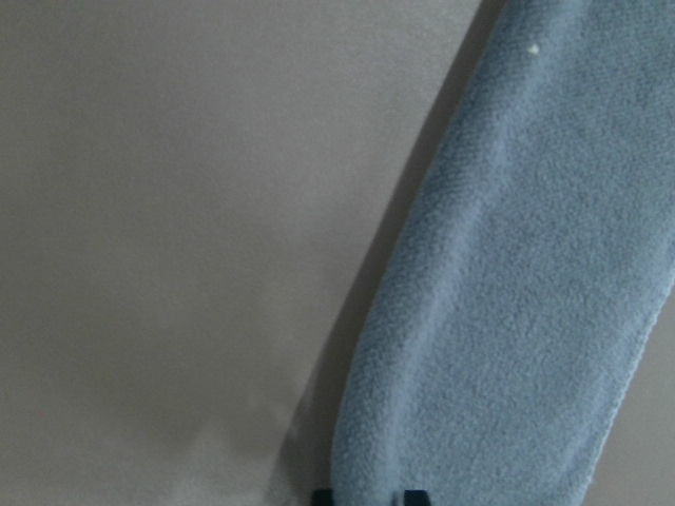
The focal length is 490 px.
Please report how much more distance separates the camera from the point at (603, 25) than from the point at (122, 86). 4.8 centimetres
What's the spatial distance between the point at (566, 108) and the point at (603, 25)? 3.2 centimetres
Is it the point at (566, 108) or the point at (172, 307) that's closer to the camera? the point at (172, 307)
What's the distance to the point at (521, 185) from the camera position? 17.0 centimetres
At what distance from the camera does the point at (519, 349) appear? 17.8 centimetres
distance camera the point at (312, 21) 14.0 centimetres
